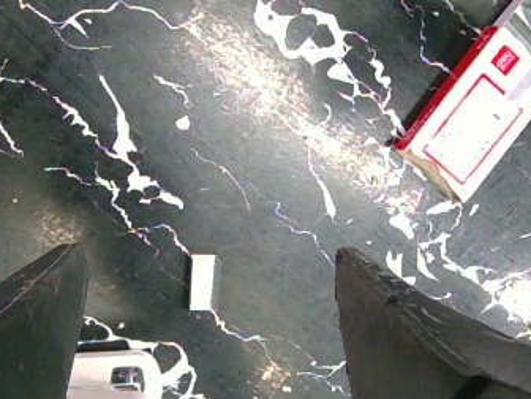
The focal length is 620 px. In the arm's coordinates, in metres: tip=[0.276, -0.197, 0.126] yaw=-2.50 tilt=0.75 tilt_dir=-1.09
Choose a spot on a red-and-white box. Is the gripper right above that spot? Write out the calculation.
Red-and-white box: pixel (500, 86)
Spot straight below the gripper: (168, 193)
Offset right in the image ≈ 0.142 m
Offset up in the image ≈ 0.048 m
Image right, in the arm's axes = (cos(yaw), sin(yaw)) = (cos(-2.50), sin(-2.50)) = (-0.801, -0.598)
Image up, in the arm's axes = (-sin(yaw), cos(yaw)) = (0.598, -0.801)
Move = offset right × image right + offset up × image up = 0.142 × (-0.801, -0.598) + 0.048 × (0.598, -0.801) = (-0.085, -0.123) m
Goal = tip + move = (0.276, -0.197) + (-0.085, -0.123) = (0.191, -0.320) m
Distance to move = √((-0.085)² + (-0.123)²) = 0.150 m
Lined up (within 0.02 m)? 0.150 ≥ 0.02, so no
